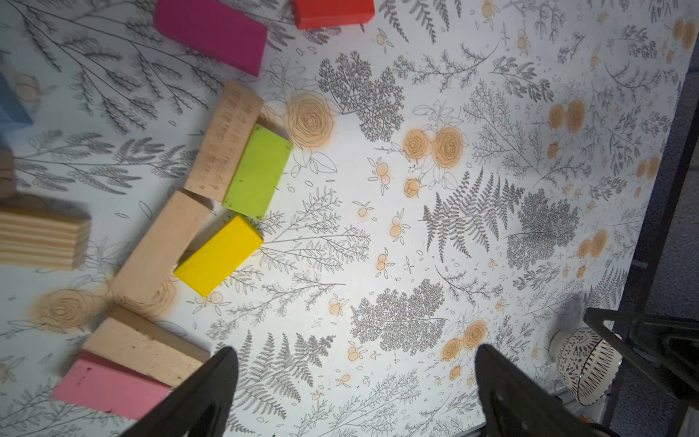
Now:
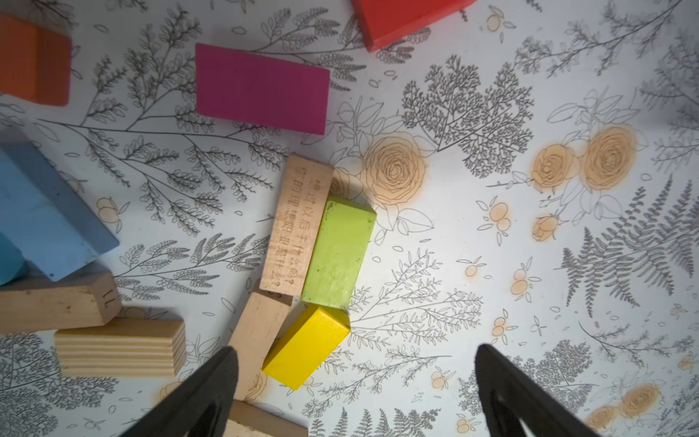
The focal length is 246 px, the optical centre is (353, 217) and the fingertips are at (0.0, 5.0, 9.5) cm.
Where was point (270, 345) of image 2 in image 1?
[185, 247]
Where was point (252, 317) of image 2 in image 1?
[172, 213]
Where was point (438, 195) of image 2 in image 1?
[341, 147]
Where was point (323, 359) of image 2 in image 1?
[236, 266]
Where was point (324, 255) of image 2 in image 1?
[248, 169]
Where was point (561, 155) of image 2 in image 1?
[420, 138]
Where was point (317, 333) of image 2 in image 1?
[234, 238]
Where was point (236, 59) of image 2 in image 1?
out of view
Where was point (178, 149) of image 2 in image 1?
[123, 52]
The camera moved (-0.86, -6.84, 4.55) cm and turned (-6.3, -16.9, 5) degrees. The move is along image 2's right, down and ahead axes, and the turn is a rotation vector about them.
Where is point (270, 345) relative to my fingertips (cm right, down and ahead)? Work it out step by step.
In image 1: (185, 247)
Lens distortion: small
With the camera's turn undone = (185, 247) rotated by (6.3, 16.9, -5) degrees = (278, 227)
Parallax in y = 227 - 345 = -118 px
Pixels from centre = 227 - 217 = 10 px
Depth = (focal length * move down - pixels from centre * move ahead) / parallax = (246 * (-6.84) - 10 * 4.55) / (-118) = (-1682.64 - 45.5) / (-118) = -1728.14 / (-118) = 14.6 cm
Right of the camera ≈ -5.0 cm
Down from the camera ≈ 7.2 cm
Offset = (right, down, depth) - fingertips = (-5.0, 7.2, 14.6) - (0.0, 5.0, 9.5) = (-5.0, 2.2, 5.1) cm
Is that point where the fingertips would close? no
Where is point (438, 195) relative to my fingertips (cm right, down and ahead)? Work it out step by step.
In image 1: (341, 147)
Lens distortion: small
With the camera's turn undone = (341, 147) rotated by (6.3, 16.9, -5) degrees = (408, 112)
Parallax in y = 112 - 195 = -83 px
Pixels from centre = 112 - 217 = -105 px
Depth = (focal length * move down - pixels from centre * move ahead) / parallax = (246 * (-6.84) - (-105) * 4.55) / (-83) = (-1682.64 - (-477.75)) / (-83) = -1204.89 / (-83) = 14.5 cm
Right of the camera = (x - centre x) * depth / focal length = (438 - 353) * 14.5 / 246 = 5.0 cm
Down from the camera = (y - centre y) * depth / focal length = (195 - 217) * 14.5 / 246 = -1.3 cm
Offset = (right, down, depth) - fingertips = (5.0, -1.3, 14.5) - (0.0, 5.0, 9.5) = (5.0, -6.3, 5.0) cm
Is that point where the fingertips would close? no
